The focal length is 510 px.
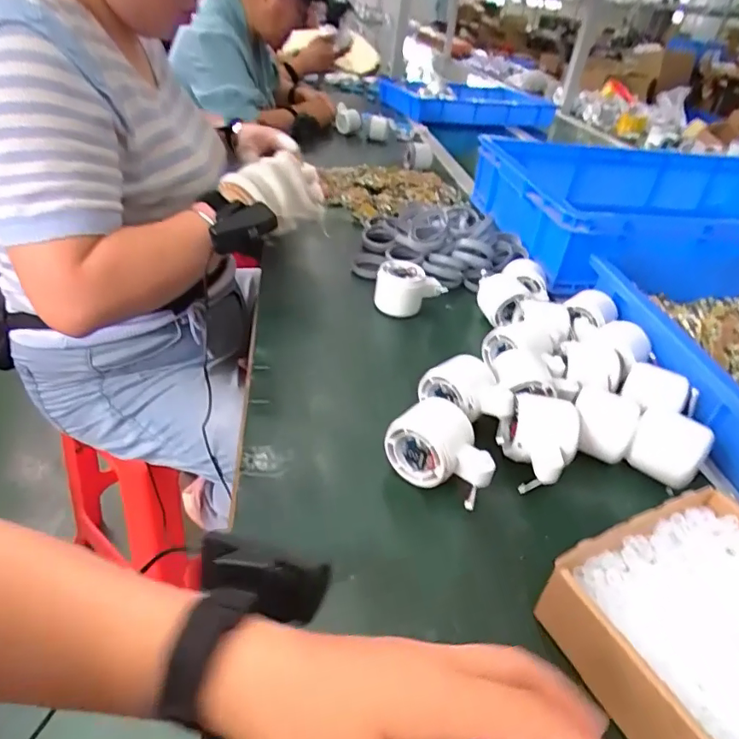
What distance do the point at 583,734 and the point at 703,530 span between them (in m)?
0.22

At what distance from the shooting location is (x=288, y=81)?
143.8cm

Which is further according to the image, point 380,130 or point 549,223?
point 380,130

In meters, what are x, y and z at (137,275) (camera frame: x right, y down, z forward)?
(-0.233, -0.095, 0.510)

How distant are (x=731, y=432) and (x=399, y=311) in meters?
0.36

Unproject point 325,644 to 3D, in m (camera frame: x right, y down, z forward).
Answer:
(-0.020, 0.124, 0.228)

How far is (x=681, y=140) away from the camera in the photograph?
155.7 centimetres

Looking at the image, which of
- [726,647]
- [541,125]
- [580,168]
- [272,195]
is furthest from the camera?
[541,125]

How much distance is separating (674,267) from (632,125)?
1.54 meters

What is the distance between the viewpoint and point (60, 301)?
0.49 meters

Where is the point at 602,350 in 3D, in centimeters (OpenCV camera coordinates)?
(24.2, -2.0, 53.0)

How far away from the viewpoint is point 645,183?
105.5cm

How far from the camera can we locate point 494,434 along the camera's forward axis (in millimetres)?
445

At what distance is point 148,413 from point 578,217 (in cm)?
62.4

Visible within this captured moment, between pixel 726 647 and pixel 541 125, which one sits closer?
pixel 726 647

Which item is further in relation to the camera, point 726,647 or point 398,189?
point 398,189

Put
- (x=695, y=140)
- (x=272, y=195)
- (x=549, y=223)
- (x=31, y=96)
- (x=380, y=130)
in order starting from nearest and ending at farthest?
(x=31, y=96)
(x=272, y=195)
(x=549, y=223)
(x=380, y=130)
(x=695, y=140)

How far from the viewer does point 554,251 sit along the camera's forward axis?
71.1 cm

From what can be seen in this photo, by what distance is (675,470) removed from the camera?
42.8 cm

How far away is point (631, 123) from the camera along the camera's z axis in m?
1.93

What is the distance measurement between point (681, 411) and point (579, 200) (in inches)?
28.94

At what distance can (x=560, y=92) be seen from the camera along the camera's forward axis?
2.16 meters

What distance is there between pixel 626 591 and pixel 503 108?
5.636 feet
